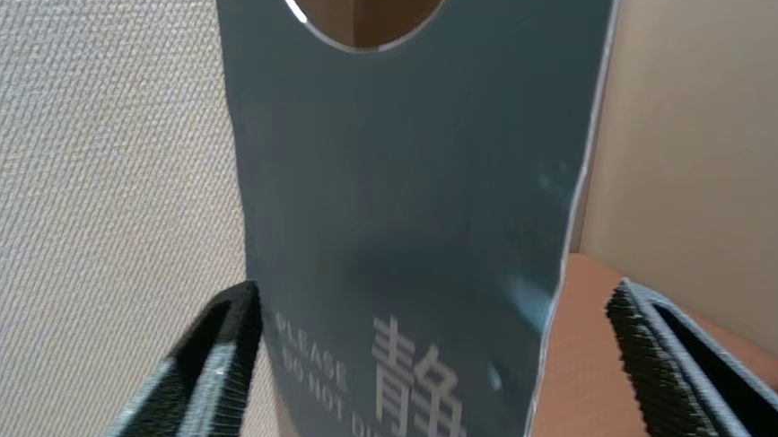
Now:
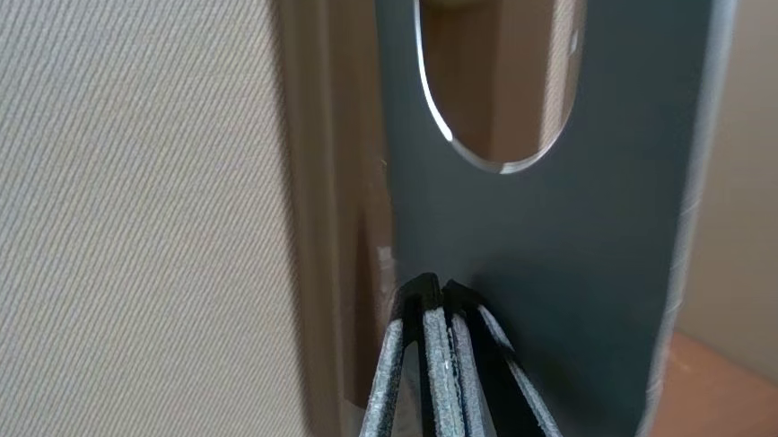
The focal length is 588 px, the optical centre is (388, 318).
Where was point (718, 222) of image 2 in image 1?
[702, 182]
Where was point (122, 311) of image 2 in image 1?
[71, 229]
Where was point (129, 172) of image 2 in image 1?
[71, 76]
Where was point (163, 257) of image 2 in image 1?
[113, 172]
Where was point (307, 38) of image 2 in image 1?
out of view
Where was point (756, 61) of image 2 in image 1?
[743, 15]
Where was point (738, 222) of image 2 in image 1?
[721, 182]
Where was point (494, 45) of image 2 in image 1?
out of view
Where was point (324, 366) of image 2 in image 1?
hidden
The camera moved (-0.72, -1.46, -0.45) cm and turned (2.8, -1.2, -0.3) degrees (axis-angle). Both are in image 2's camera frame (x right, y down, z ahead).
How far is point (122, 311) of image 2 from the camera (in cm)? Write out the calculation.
In image 1: (71, 229)
Lens distortion: small
With the camera's turn undone = (71, 229) rotated by (-2.8, 1.2, 0.3) degrees = (89, 257)
Shift in y = 257 − 311 = -54 px
Pixels from centre = 257 − 318 = -61 px
Depth = (focal length × move down − pixels from centre × move ahead) ÷ shift = (588 × (-1.46) − (-61) × (-0.45)) ÷ (-54) = (-858.48 − 27.45) ÷ (-54) = -885.93 ÷ (-54) = 16.4 cm
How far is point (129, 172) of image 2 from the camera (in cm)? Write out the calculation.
In image 1: (71, 76)
Lens distortion: small
With the camera's turn undone = (71, 76) rotated by (-2.8, 1.2, 0.3) degrees = (94, 110)
Shift in y = 110 − 172 = -62 px
Pixels from centre = 110 − 318 = -208 px
Depth = (focal length × move down − pixels from centre × move ahead) ÷ shift = (588 × (-1.46) − (-208) × (-0.45)) ÷ (-62) = (-858.48 − 93.6) ÷ (-62) = -952.08 ÷ (-62) = 15.4 cm
